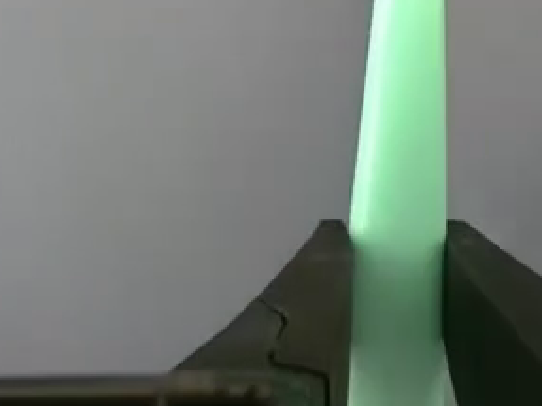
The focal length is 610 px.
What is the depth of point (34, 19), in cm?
13.5
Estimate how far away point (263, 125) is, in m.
0.138
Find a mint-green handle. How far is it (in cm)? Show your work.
Pixel: (399, 193)
Opposite edges: (352, 209), (444, 211)
Apparent span = sqrt((444 - 352)^2 + (211 - 209)^2) = 92 px
Physical span ≈ 1.5 cm
Distance from the camera = focal length * physical span / apparent span = 610 * 1.5 / 92 = 9.9 cm
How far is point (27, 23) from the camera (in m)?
0.135
